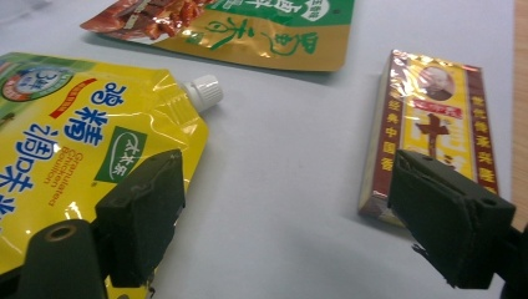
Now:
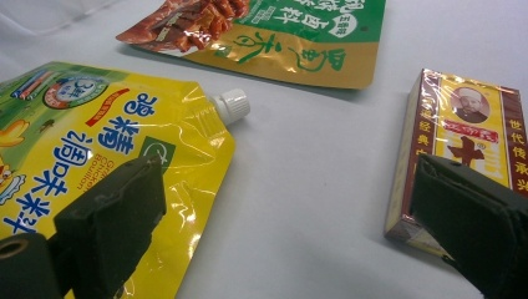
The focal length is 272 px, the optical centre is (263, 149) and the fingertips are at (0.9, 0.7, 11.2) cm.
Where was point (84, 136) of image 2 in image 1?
[48, 129]
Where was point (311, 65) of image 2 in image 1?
[285, 49]
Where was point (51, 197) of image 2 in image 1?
[16, 193]
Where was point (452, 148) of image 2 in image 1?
[420, 125]
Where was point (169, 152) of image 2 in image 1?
[141, 141]
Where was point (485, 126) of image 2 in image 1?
[450, 103]
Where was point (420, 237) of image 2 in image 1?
[390, 212]
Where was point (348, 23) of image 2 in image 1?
[320, 6]
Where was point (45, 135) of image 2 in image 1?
[5, 129]
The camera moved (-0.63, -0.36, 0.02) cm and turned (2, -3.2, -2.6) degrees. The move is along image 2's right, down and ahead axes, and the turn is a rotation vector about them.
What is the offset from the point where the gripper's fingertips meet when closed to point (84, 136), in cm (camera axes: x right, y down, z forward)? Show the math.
Match in image 1: (48, 129)
Lens distortion: small
Without the rotation = (48, 129) rotated by (-2, 3.2, 2.6) degrees = (73, 130)
Disparity in x = 73 − 84 = -11 px
Pixels from centre = 73 − 263 = -190 px
Depth = (focal length × move right − pixels from centre × move ahead) ÷ disparity = (272 × (-0.63) − (-190) × 0.02) ÷ (-11) = (-171.36 − (-3.8)) ÷ (-11) = -167.56 ÷ (-11) = 15.2 cm
Right of the camera = (x − centre x) × depth ÷ focal length = (84 − 263) × 15.2 ÷ 272 = -10.0 cm
Down from the camera = (y − centre y) × depth ÷ focal length = (136 − 149) × 15.2 ÷ 272 = -0.7 cm
Offset = (right, down, depth) − fingertips = (-10.0, -0.7, 15.2) − (0.9, 0.7, 11.2) = (-10.9, -1.4, 4.0) cm
Would the fingertips close on that exact spot? no
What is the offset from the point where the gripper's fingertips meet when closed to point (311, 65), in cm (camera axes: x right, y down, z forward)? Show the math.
Match in image 1: (285, 49)
Lens distortion: small
Without the rotation = (285, 49) rotated by (-2, 3.2, 2.6) degrees = (304, 60)
Disparity in x = 304 − 311 = -7 px, too small to triangulate
Depth ≈ 22.1 cm
Right of the camera = (x − centre x) × depth ÷ focal length = (311 − 263) × 22.1 ÷ 272 = 3.9 cm
Down from the camera = (y − centre y) × depth ÷ focal length = (65 − 149) × 22.1 ÷ 272 = -6.8 cm
Offset = (right, down, depth) − fingertips = (3.9, -6.8, 22.1) − (0.9, 0.7, 11.2) = (3.0, -7.5, 10.9) cm
Would the fingertips close on that exact spot? no
